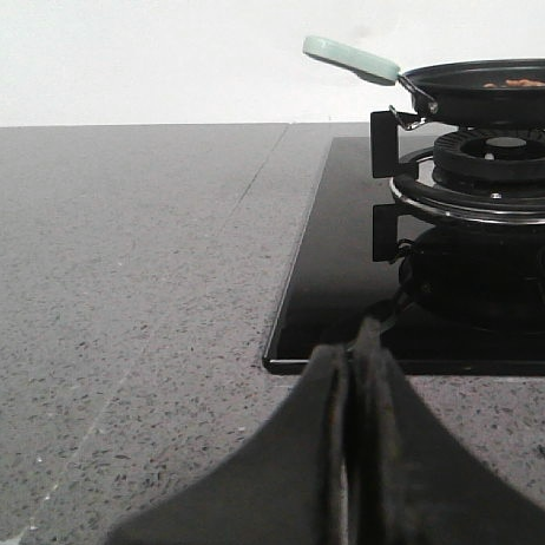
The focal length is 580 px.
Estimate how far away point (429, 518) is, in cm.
6.0
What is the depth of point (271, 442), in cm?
7.9
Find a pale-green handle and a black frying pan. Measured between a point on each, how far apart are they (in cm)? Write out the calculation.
Pale-green handle: pixel (372, 67), depth ~ 36.3 cm
Black frying pan: pixel (450, 94), depth ~ 36.3 cm
Difference in the image plane ~ 5.2 cm
Depth difference = 36.3 - 36.3 = 0.0 cm
Total distance = sqrt(difference in the image plane**2 + depth difference**2) = sqrt(5.2**2 + 0.0**2) = 5.2 cm
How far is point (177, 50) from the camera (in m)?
0.68
